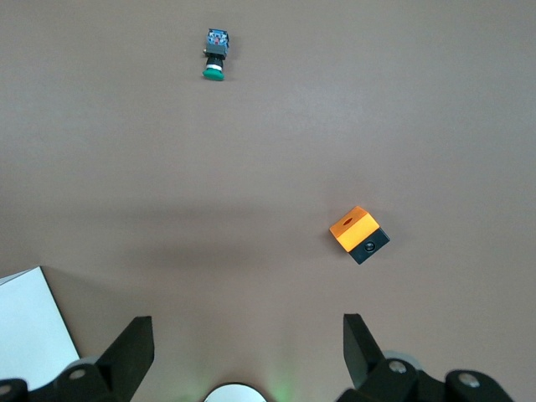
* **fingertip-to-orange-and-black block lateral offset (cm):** 17.3 to the right
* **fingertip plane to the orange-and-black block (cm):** 40.1
